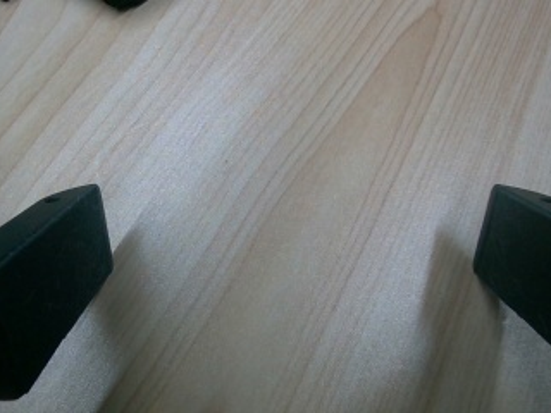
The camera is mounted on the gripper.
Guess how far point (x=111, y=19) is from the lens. 0.126 metres from the camera.
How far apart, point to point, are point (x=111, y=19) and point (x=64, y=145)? About 0.050 metres, straight-line.
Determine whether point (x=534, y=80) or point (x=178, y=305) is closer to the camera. Should be point (x=178, y=305).
